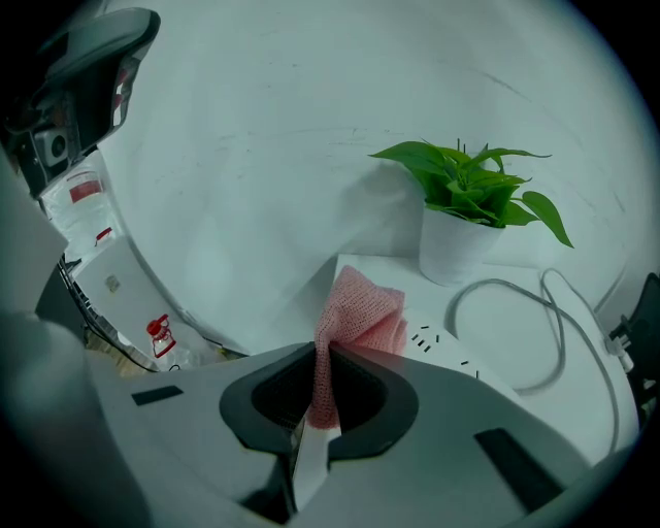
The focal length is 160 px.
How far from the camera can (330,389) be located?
87mm

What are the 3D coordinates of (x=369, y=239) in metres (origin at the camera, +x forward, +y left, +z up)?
(0.252, -0.065, 0.038)

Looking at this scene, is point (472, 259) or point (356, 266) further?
point (356, 266)

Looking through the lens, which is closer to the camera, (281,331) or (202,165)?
(202,165)

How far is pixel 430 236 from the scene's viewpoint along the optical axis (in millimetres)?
173

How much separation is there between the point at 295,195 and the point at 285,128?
101 millimetres

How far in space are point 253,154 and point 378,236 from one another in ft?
0.791

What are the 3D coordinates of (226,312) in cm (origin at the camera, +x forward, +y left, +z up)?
(47.1, 36.3, -17.6)

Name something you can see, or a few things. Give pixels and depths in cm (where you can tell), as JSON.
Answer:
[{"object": "power strip", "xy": [444, 349]}, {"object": "potted plant", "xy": [470, 207], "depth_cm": 11.0}, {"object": "pink cloth", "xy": [356, 321], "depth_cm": 10.9}]

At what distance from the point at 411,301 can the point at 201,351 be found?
834mm

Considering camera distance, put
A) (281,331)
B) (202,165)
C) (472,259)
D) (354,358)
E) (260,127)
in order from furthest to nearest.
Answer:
(281,331) > (202,165) > (260,127) > (472,259) > (354,358)

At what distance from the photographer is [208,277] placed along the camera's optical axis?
1.257 feet

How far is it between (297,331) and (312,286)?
20.5cm

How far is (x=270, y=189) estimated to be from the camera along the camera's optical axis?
0.227 meters

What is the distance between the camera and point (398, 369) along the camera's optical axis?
6.3 centimetres

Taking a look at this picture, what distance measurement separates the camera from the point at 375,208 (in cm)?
22.3

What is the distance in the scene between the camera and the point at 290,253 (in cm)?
28.8

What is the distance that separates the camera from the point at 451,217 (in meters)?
0.134
